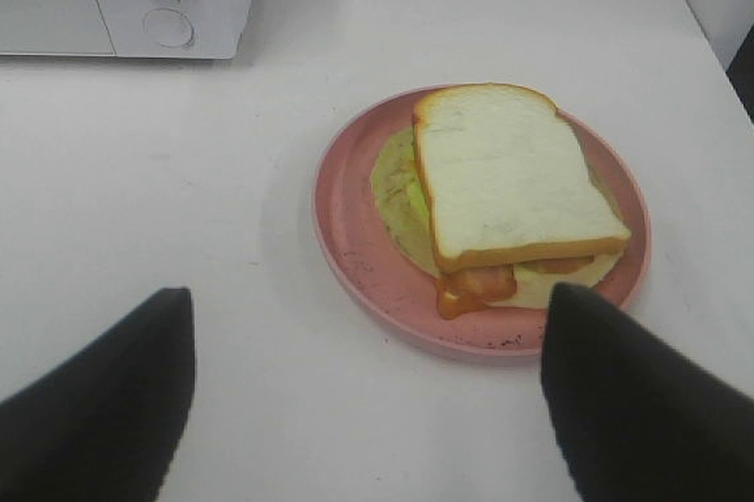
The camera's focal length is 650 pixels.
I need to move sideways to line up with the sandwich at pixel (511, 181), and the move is 3.6 in to the right.
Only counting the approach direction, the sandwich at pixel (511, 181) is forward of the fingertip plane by 10.3 in.
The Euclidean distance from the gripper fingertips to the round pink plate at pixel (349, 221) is 12.0 in.
